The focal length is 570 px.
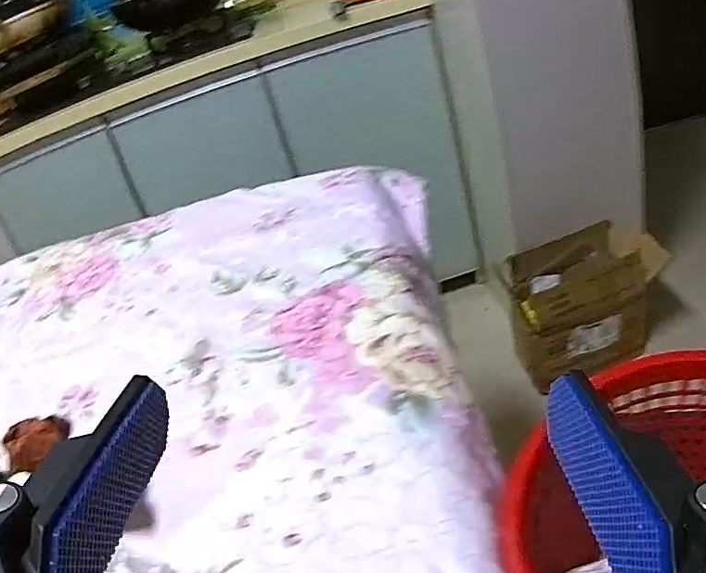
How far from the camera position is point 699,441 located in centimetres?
31.2

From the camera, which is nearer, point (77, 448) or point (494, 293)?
point (77, 448)

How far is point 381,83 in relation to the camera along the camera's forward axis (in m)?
1.18

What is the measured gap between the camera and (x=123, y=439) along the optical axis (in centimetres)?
9.6

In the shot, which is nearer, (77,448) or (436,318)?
(77,448)

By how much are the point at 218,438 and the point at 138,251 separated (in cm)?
30.6

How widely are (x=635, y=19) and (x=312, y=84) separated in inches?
55.68

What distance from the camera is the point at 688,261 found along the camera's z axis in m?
1.32

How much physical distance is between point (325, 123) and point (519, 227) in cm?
47.3

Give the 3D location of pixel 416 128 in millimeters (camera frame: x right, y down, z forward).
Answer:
(143, -356, 1251)

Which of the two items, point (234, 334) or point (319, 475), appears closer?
point (319, 475)

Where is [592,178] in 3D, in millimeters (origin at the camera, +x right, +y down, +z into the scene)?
(489, -214, 1079)

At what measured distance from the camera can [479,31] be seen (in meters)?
0.90

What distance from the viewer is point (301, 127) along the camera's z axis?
3.950 ft

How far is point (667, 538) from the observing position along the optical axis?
0.219 ft

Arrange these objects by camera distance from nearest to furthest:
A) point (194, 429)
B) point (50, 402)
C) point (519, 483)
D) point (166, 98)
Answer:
1. point (519, 483)
2. point (194, 429)
3. point (50, 402)
4. point (166, 98)

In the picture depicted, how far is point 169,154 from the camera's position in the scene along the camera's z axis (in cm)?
118.6

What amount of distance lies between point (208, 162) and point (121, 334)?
32.51 inches

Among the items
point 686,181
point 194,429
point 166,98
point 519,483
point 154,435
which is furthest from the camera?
point 686,181

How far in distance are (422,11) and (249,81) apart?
1.311 ft

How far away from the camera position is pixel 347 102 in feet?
3.91

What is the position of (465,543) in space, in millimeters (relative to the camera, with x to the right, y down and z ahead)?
(50, 118, 238)

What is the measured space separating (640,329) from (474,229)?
49.9 centimetres
